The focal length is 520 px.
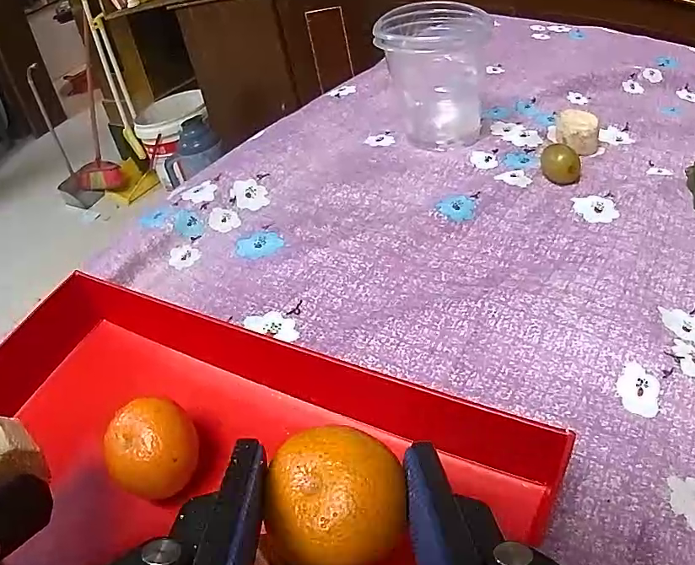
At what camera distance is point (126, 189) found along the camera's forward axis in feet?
6.567

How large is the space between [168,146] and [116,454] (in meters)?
1.733

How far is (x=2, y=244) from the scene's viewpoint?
1.969 meters

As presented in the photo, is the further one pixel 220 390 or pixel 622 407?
pixel 220 390

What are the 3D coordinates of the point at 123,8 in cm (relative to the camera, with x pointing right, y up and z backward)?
(-79.2, 100.9, -155.7)

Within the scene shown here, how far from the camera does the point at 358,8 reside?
1281mm

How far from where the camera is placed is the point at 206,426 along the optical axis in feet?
0.630

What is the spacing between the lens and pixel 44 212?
6.846ft

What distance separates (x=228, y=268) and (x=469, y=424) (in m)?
0.162

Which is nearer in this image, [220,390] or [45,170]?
[220,390]

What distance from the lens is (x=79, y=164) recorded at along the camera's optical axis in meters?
2.385

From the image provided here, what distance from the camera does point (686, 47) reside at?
0.433 metres

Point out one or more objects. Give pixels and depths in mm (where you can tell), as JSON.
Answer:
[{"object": "clear plastic cup", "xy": [435, 76]}, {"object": "orange", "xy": [336, 499], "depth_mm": 98}, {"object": "small green fruit", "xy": [559, 163], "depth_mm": 274}, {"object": "purple flowered cloth", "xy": [422, 261], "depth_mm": 245}]

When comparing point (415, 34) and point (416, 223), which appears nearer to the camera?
point (416, 223)

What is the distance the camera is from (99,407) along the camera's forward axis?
20.6 centimetres

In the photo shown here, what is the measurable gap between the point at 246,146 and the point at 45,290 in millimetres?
1620

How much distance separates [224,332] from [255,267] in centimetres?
7.7

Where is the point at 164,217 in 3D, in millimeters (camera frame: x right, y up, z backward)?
(-110, 40, -296)
